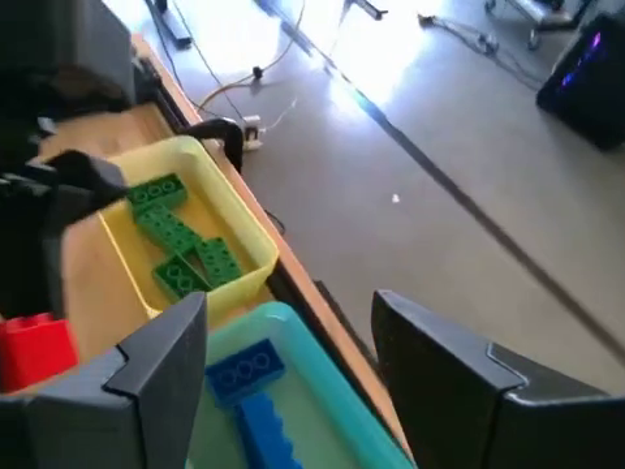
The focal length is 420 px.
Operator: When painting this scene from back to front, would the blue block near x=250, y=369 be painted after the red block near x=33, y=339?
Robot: no
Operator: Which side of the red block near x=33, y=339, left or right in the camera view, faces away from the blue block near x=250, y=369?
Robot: left
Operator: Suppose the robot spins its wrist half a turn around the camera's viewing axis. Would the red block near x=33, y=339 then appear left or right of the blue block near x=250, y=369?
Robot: right
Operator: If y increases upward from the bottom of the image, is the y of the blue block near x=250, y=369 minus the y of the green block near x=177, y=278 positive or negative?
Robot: negative
